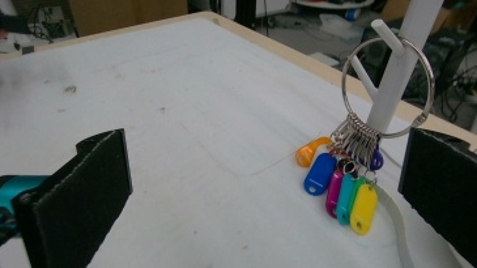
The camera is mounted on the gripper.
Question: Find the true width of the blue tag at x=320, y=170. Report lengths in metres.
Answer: ~0.021 metres.

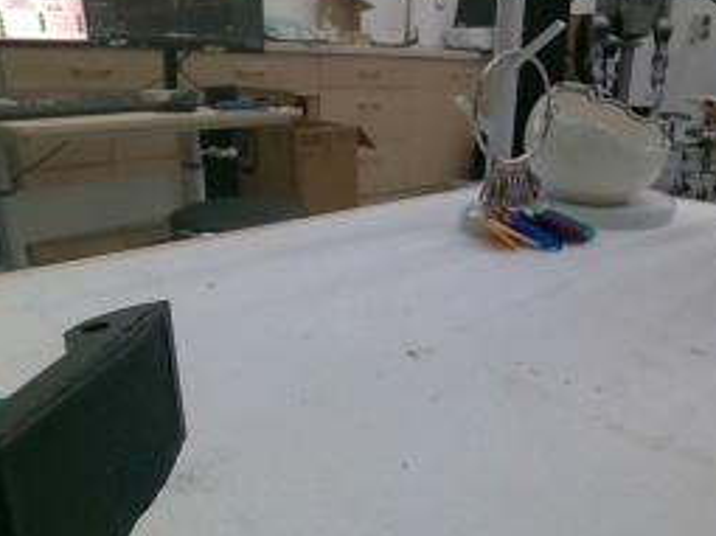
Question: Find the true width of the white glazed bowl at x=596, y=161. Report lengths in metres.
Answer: ~0.107 metres.

